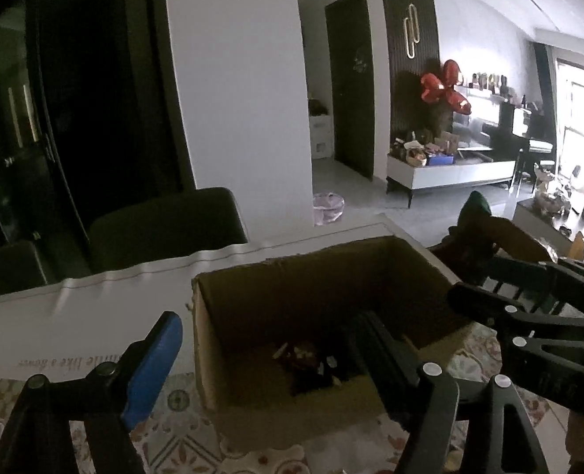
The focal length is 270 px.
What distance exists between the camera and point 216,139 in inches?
44.95

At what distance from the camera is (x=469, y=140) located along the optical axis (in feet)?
7.93

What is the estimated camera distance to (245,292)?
0.28 meters

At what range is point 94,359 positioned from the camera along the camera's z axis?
0.31m

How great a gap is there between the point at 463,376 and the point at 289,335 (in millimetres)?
253

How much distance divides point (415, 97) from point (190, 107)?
2.05m

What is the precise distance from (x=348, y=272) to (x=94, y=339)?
1.383 feet

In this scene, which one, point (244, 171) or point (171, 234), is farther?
point (244, 171)

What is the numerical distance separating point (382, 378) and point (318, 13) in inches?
150.33

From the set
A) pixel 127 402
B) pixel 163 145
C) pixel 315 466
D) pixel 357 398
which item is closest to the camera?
pixel 127 402

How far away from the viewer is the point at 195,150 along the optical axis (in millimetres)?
1132

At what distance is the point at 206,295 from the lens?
263 mm

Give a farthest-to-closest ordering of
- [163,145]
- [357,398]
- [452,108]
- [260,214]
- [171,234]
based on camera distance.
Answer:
[452,108], [260,214], [163,145], [171,234], [357,398]

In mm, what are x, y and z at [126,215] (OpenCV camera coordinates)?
(-369, -50, 524)

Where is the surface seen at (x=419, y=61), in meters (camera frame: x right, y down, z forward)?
(1.202, -1.604, 1.903)

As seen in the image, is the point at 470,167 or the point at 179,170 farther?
the point at 470,167

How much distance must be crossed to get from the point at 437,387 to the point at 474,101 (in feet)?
10.81

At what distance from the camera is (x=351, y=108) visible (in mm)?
2765

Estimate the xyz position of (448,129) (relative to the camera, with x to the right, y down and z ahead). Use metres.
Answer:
(1.571, -1.064, 2.222)

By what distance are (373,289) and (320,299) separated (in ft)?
0.24

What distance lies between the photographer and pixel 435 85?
6.324 ft

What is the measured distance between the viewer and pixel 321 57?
2.97 metres

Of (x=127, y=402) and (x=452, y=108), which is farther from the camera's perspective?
(x=452, y=108)
